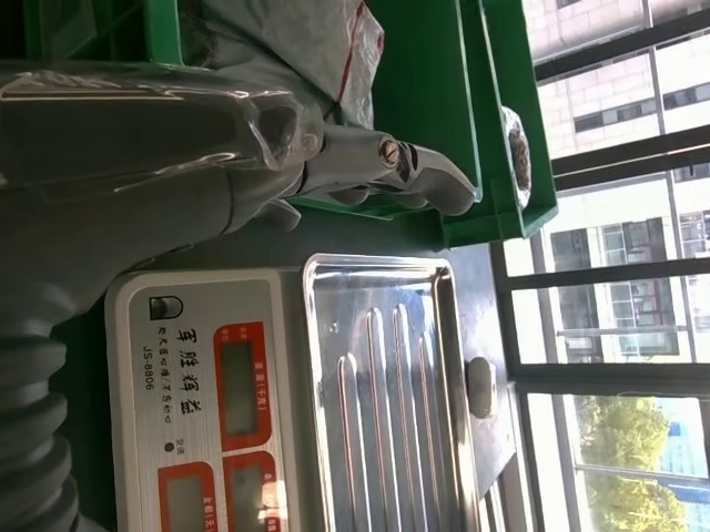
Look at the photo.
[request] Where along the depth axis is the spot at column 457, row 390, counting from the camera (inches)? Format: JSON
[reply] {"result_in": 17.4}
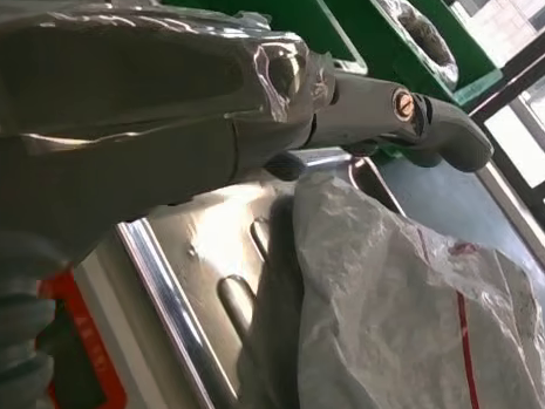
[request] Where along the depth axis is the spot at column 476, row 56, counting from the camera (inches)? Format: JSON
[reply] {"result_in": 25.3}
